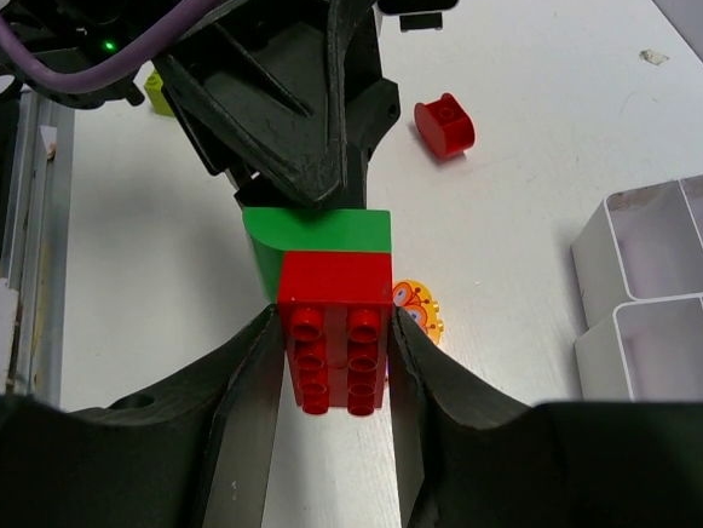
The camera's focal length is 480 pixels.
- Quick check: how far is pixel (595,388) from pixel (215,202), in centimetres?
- It comes to 36.0 cm.
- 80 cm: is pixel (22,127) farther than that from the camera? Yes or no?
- No
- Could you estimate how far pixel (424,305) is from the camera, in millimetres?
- Its depth is about 369 mm.
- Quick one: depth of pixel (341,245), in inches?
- 5.6 in, roughly.
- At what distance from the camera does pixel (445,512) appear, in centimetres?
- 6.5 cm or so.
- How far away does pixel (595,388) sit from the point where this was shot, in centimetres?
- Maybe 34.3 cm.
